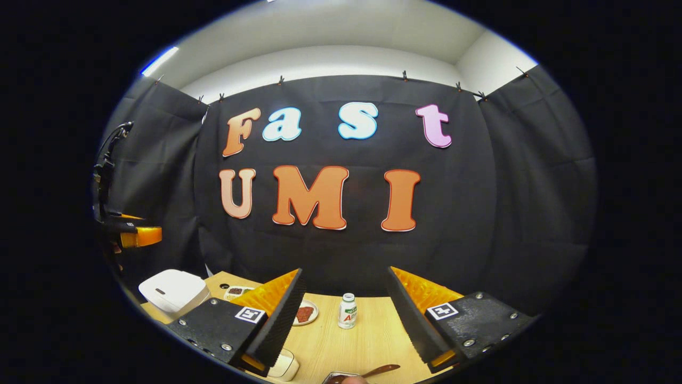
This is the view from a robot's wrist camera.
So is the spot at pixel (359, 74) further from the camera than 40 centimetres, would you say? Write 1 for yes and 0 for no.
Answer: 1
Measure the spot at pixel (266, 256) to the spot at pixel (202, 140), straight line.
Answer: 93.9 centimetres
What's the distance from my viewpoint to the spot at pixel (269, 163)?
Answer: 73.3 centimetres
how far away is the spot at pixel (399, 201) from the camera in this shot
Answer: 65.0 centimetres
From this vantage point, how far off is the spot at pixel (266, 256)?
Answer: 75.0 centimetres
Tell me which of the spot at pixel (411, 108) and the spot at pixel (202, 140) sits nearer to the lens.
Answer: the spot at pixel (411, 108)
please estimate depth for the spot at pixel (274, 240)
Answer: 73.9 centimetres
